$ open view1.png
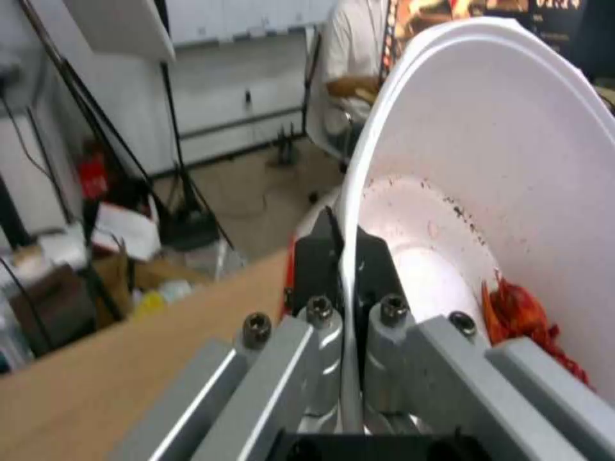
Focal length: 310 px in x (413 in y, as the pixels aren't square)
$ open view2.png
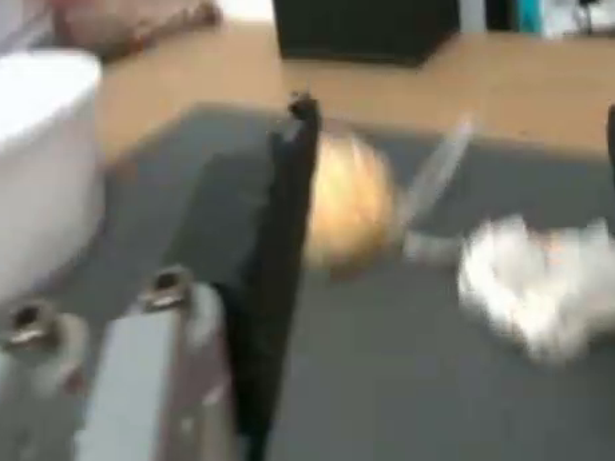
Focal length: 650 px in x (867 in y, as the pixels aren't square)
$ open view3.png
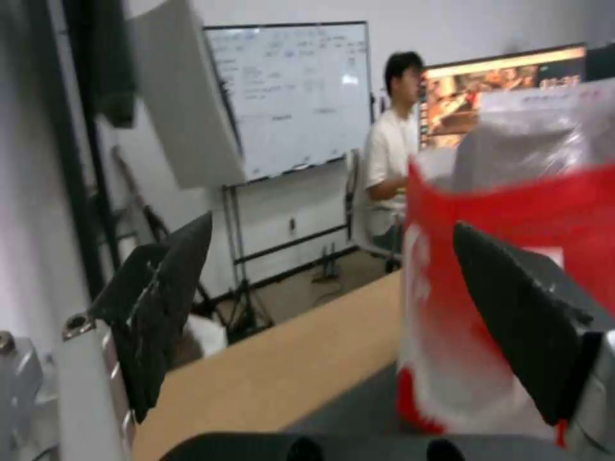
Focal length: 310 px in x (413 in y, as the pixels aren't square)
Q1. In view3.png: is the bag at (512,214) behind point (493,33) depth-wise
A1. no

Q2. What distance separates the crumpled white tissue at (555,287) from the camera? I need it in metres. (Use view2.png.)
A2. approximately 0.347 m

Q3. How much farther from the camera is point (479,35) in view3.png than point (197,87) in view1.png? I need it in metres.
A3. 1.279 m

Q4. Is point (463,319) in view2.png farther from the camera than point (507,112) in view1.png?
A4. yes

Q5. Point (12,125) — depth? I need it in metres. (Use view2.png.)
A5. approximately 0.633 m

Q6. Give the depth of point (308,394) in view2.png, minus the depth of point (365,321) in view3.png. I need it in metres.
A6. -0.311 m

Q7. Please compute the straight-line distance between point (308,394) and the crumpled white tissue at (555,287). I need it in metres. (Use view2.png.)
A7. approximately 0.144 m

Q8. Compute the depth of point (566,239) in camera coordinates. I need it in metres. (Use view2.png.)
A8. approximately 0.420 m

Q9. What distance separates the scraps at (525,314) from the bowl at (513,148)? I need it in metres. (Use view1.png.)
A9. approximately 0.091 m

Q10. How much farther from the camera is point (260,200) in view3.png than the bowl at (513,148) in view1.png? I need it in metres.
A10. 2.842 m

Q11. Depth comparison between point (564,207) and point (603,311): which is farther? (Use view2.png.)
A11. point (564,207)

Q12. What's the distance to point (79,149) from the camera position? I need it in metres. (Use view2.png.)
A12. approximately 0.516 m

